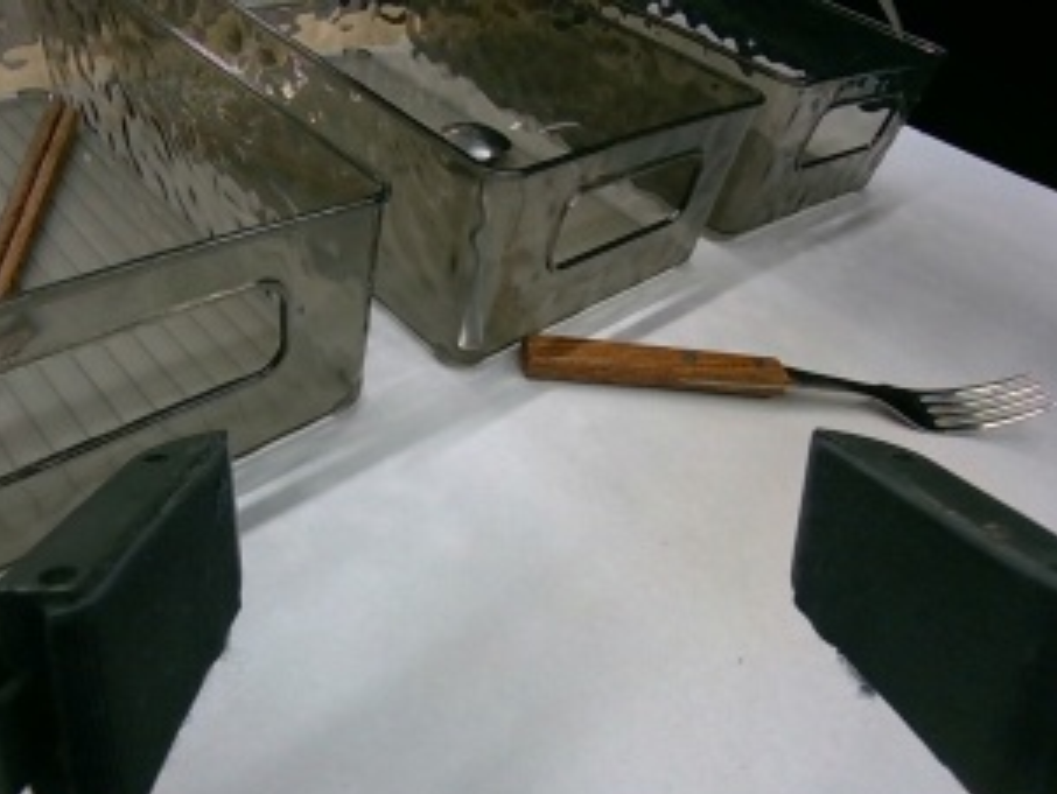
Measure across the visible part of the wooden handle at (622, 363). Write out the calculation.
Real size: about 10.1 cm
Edge pixels: (522, 355), (790, 378)
Size in pixels = sqrt((790 - 522)^2 + (378 - 355)^2) = 269 px
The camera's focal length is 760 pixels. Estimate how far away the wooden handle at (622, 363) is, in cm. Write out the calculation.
Depth = focal length * real size / size in pixels = 760 * 10.1 / 269 = 28.5 cm
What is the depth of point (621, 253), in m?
0.294
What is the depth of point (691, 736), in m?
0.185
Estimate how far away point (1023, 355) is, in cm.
33.9
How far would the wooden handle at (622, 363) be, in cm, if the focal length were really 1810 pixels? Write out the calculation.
Depth = focal length * real size / size in pixels = 1810 * 10.1 / 269 = 68.0 cm
